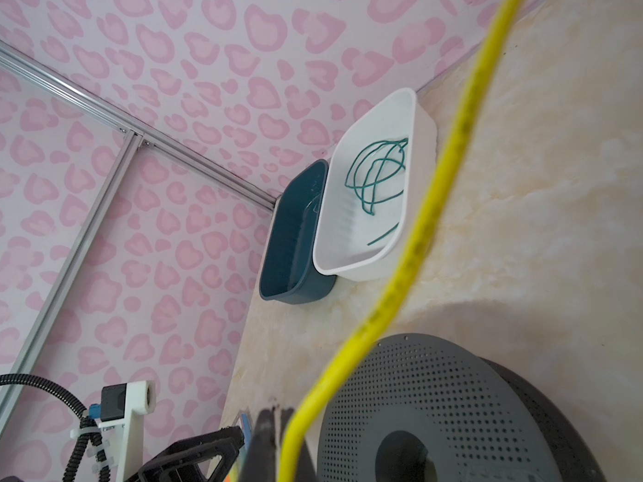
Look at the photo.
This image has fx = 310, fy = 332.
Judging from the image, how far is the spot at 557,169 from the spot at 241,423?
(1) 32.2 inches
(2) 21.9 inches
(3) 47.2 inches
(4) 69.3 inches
(2)
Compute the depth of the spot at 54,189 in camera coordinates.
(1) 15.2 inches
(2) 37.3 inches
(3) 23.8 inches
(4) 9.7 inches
(3)
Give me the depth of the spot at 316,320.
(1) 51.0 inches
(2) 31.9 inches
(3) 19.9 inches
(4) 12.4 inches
(3)
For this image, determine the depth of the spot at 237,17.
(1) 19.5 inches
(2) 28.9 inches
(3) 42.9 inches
(1)
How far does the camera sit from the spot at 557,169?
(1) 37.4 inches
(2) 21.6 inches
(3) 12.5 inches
(3)
